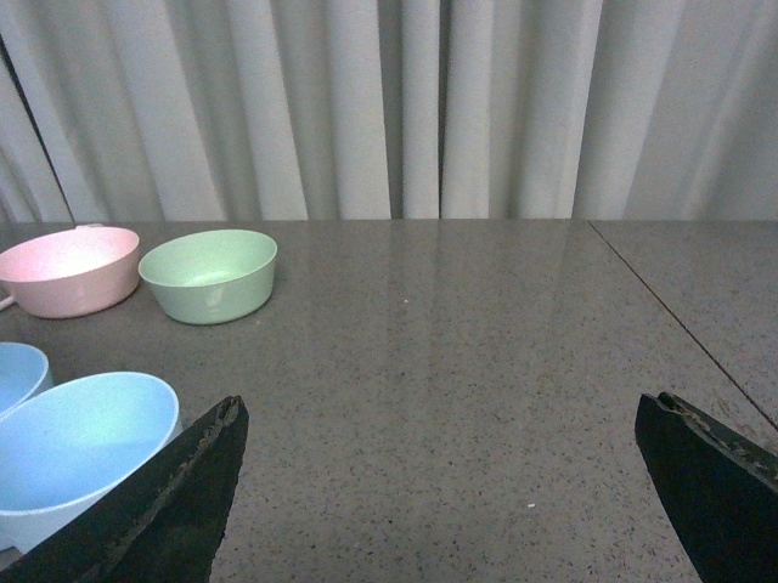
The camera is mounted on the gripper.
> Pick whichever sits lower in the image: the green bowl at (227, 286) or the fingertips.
the fingertips
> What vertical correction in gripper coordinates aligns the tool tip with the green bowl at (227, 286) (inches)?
down by 4.6 in
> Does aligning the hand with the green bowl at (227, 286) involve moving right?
nope
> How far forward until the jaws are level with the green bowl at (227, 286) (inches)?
10.3 in
